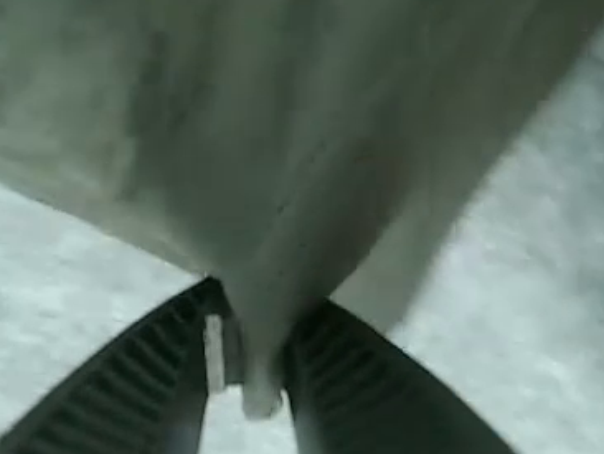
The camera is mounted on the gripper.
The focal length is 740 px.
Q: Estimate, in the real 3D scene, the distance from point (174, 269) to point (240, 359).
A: ~3.4 inches.
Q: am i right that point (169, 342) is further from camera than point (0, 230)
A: No.
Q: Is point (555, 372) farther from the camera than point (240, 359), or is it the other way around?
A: Point (555, 372).
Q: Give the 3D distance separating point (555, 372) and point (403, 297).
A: ~2.2 inches.
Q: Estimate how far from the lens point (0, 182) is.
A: ~7.5 inches.
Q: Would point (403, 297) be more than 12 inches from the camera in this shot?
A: No.
